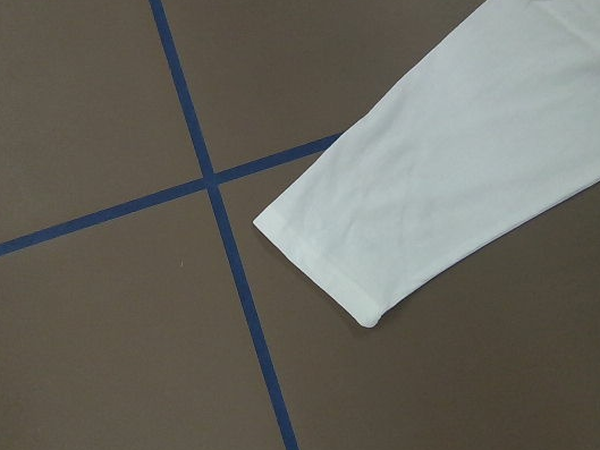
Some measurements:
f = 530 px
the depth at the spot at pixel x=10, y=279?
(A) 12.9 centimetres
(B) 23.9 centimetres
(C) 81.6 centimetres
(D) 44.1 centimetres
D
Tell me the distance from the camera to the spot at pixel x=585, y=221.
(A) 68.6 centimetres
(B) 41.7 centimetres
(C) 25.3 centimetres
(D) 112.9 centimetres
B
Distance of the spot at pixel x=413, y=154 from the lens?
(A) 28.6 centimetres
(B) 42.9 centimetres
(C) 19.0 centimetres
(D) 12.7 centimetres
B
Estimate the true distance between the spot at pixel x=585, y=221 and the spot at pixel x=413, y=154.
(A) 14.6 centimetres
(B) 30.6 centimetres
A
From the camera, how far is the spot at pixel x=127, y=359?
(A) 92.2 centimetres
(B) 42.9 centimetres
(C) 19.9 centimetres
B
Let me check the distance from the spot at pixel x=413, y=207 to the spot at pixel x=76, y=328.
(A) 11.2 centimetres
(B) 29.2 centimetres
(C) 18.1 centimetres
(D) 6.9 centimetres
B
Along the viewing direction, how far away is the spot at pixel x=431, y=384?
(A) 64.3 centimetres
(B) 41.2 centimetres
B
